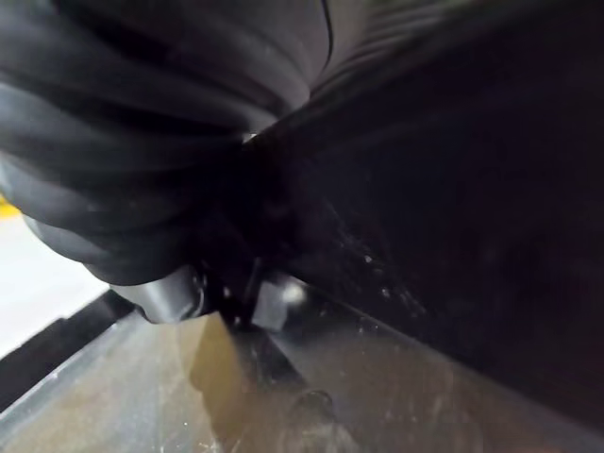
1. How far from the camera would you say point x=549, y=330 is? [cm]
6.7 cm
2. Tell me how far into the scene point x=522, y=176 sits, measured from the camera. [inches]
2.4 in
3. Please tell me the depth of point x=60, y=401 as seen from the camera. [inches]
5.2 in
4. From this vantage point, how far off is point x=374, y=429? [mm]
78 mm
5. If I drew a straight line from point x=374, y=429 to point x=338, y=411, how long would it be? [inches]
0.4 in
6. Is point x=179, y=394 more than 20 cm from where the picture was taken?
no
